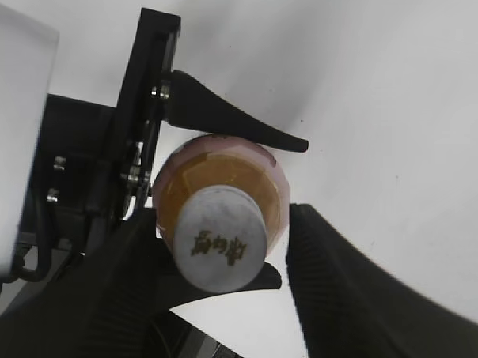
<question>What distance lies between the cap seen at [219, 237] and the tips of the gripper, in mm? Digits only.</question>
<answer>4</answer>
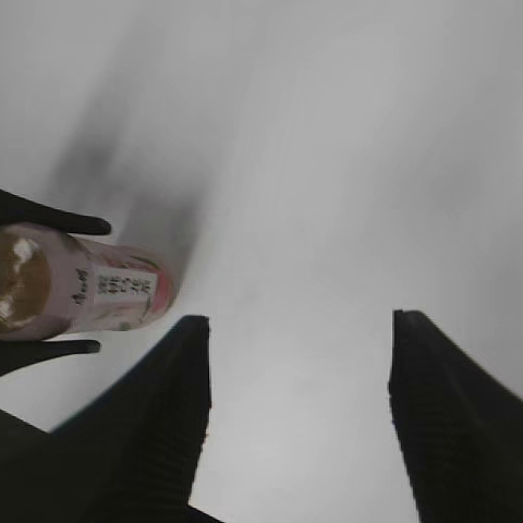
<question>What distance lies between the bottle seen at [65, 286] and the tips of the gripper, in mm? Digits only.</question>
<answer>203</answer>
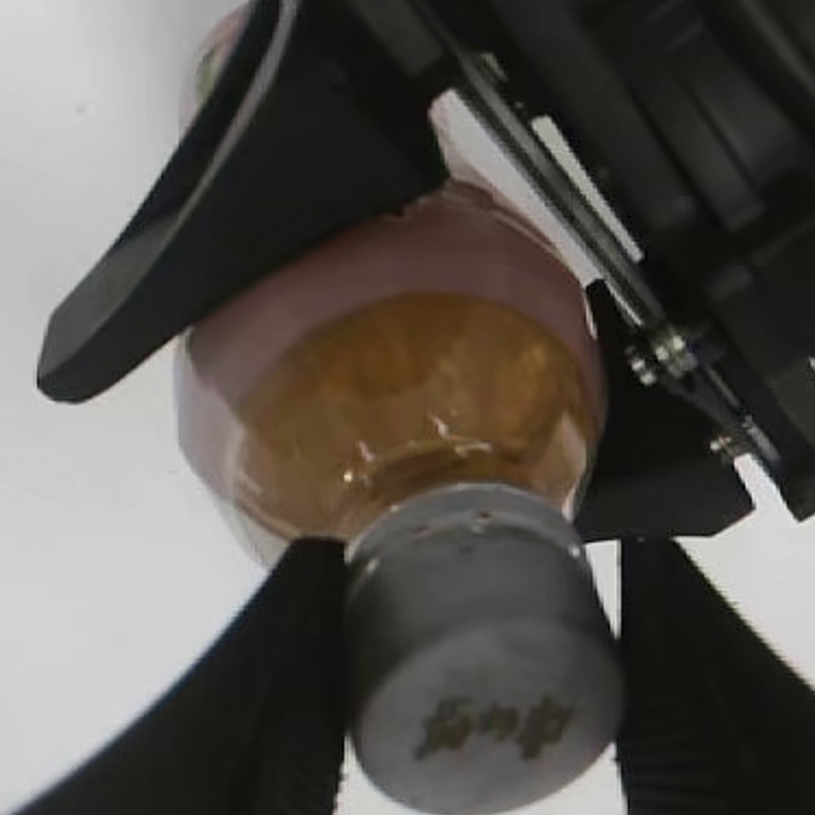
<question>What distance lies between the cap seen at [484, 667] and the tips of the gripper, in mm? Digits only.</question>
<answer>17</answer>
